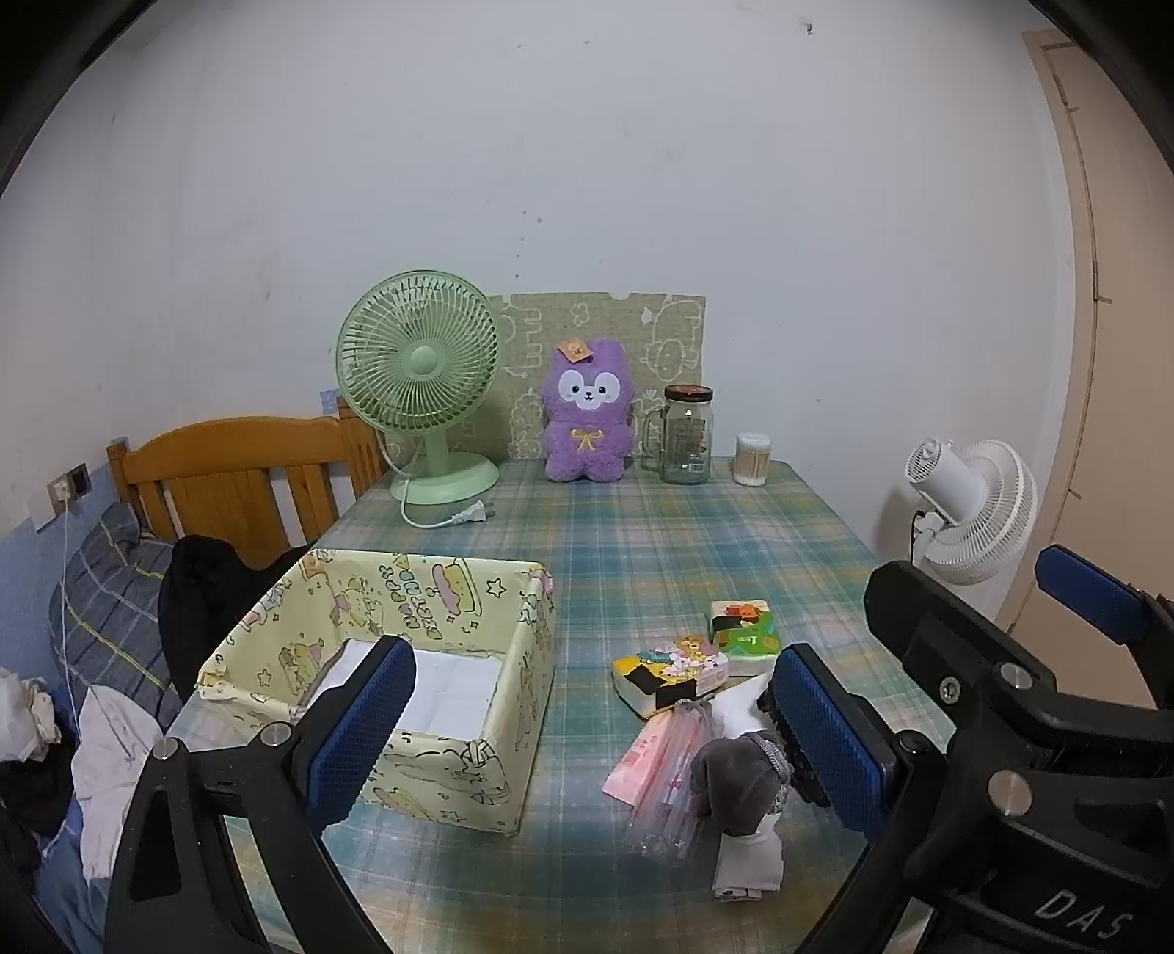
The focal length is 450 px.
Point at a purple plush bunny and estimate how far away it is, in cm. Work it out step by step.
Location: (587, 415)
Opposite edges: (587, 340), (587, 479)
Apparent size = 479 - 340 = 139 px
True size ~ 21.8 cm
Distance = focal length * true size / apparent size = 450 * 21.8 / 139 = 70.6 cm
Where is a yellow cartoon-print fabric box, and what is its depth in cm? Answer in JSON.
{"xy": [458, 693], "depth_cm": 30.2}
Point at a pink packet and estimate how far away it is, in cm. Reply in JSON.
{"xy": [644, 756], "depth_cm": 25.4}
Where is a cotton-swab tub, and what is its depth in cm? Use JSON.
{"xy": [750, 457], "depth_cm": 65.0}
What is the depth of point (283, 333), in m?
0.65
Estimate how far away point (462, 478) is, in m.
0.65
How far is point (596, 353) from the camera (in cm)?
66.5
